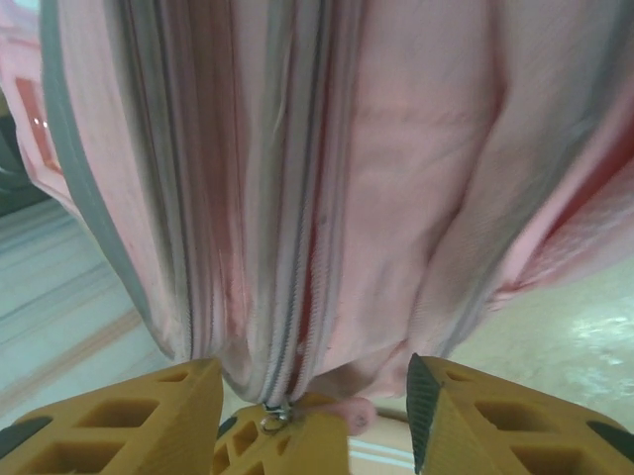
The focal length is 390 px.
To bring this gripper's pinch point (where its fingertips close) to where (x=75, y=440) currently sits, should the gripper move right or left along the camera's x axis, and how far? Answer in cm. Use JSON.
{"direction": "left", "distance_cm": 3.7}

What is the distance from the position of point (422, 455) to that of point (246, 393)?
0.213 feet

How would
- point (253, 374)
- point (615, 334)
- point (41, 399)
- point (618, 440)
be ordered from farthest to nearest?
point (41, 399)
point (615, 334)
point (253, 374)
point (618, 440)

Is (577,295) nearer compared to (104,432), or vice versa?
(104,432)

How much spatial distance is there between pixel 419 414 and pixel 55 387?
0.713m

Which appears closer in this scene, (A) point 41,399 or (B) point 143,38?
(B) point 143,38

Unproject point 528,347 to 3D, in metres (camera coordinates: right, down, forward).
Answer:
(0.105, 0.055, 0.189)

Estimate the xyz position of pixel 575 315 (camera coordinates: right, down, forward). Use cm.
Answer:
(11.2, 3.4, 16.6)

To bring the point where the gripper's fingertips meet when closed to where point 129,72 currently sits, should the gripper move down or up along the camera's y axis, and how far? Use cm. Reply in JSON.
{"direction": "up", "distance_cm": 6.7}

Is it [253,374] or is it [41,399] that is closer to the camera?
[253,374]

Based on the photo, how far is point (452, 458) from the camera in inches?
2.63

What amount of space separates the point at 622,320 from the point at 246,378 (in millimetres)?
148

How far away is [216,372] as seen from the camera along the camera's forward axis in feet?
0.291

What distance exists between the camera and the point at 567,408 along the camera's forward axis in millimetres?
67

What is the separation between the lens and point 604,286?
6.01 inches

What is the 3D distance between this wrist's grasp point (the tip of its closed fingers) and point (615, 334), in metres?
0.139

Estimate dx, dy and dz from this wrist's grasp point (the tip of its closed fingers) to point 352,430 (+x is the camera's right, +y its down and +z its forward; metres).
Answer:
(0.012, 0.034, 0.041)

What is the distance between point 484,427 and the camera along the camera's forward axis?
62 millimetres

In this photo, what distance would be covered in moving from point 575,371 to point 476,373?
0.135 m

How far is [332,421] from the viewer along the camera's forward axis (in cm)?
12.8

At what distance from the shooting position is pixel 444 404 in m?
0.070

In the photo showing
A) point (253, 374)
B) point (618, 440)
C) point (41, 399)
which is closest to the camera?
point (618, 440)

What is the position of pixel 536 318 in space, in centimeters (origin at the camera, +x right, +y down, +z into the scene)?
(10.2, 3.8, 17.9)

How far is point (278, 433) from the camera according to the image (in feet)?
0.414

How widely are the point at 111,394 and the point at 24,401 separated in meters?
0.695

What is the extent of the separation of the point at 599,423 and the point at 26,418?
0.310 ft

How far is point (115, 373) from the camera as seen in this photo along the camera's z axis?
0.657m
